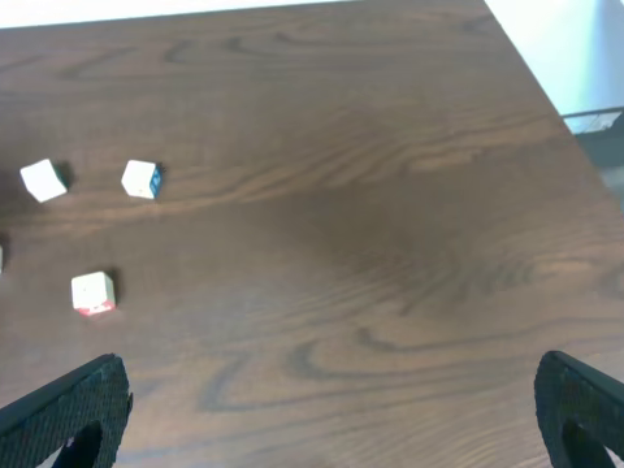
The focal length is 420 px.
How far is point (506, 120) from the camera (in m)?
0.618
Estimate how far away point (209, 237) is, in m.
0.484
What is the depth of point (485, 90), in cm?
64.1
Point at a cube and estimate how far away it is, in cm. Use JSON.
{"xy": [40, 180], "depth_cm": 45.9}
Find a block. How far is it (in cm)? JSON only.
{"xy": [92, 291], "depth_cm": 41.2}
